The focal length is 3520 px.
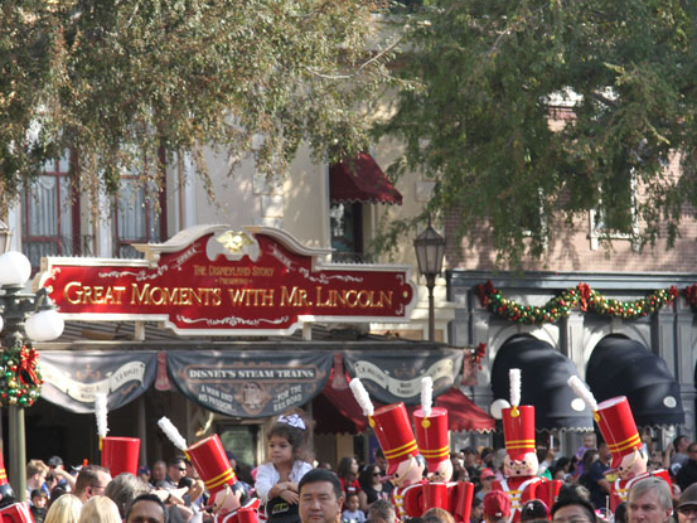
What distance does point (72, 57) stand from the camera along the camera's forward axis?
37.1m

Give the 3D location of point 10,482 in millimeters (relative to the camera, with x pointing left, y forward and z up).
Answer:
(3756, 39105, -2452)

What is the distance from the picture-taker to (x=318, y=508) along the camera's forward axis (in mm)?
16690

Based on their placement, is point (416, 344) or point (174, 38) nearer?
point (174, 38)

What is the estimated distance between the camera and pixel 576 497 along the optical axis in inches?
801

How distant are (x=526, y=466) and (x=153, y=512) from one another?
10874 mm

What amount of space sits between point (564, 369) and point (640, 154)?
6247mm

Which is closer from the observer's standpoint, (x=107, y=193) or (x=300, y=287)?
(x=107, y=193)

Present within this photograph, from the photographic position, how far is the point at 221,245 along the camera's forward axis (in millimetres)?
50464

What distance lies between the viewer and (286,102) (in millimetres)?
40739

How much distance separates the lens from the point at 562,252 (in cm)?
5975

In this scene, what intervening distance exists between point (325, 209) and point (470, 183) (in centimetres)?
551

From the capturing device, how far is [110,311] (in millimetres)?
48817

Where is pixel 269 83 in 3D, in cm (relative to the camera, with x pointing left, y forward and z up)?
(89, 3968, 200)

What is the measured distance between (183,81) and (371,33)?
7025mm

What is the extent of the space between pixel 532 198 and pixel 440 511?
1196 inches

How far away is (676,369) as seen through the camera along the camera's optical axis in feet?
198

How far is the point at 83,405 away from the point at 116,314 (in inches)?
88.7

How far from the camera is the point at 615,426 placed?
85.9ft

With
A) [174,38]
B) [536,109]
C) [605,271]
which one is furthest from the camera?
[605,271]

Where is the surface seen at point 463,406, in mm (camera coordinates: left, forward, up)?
(-1745, 53554, -2205)

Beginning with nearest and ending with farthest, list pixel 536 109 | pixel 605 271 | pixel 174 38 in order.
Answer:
pixel 174 38
pixel 536 109
pixel 605 271
